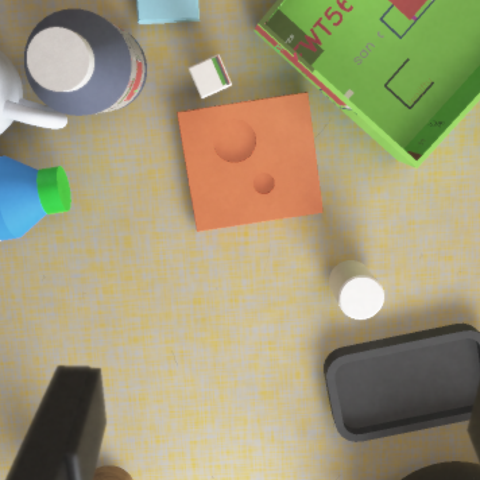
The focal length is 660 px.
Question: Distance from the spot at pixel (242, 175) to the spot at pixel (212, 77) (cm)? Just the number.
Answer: 8.9

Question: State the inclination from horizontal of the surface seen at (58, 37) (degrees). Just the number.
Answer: 0

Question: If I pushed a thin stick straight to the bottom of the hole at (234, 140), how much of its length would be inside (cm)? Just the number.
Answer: 0.3

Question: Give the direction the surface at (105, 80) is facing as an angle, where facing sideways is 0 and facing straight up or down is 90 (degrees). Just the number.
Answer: 30

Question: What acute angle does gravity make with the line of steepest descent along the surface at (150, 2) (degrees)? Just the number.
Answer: 90

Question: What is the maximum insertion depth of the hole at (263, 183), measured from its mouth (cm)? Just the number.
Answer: 0.3

